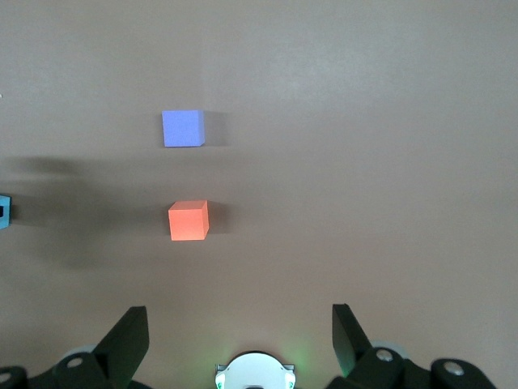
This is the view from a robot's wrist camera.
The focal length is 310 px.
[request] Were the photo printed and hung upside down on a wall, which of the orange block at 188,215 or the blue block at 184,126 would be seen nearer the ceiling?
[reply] the orange block
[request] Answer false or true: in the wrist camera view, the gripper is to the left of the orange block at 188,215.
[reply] false
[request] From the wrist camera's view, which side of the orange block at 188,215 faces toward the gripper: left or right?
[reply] right
